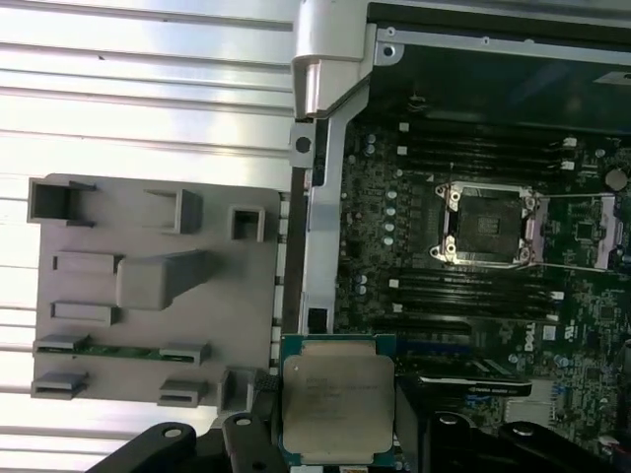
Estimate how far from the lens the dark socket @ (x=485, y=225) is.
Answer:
~355 mm
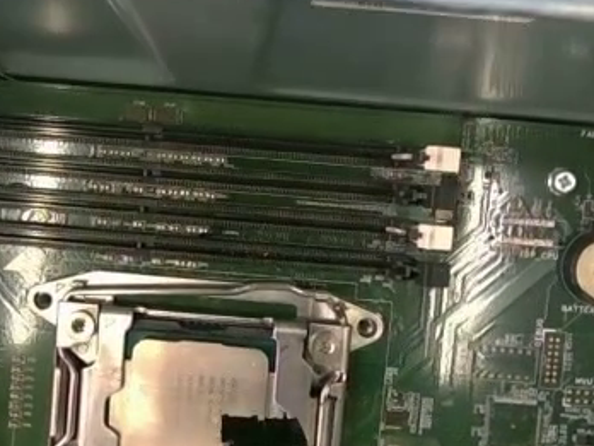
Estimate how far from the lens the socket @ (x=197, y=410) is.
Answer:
~193 mm
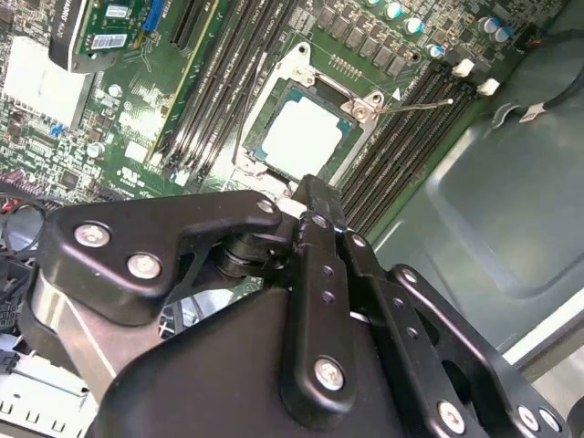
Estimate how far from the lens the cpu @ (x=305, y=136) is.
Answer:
~240 mm
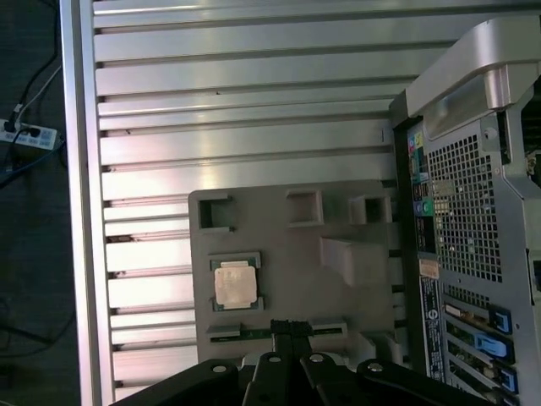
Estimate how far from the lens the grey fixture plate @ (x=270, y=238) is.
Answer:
~366 mm
